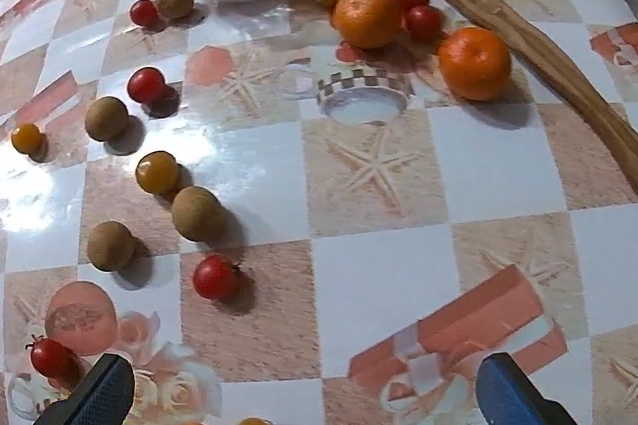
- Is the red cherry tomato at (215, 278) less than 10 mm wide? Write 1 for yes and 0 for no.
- 0
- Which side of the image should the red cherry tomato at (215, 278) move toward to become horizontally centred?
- Right
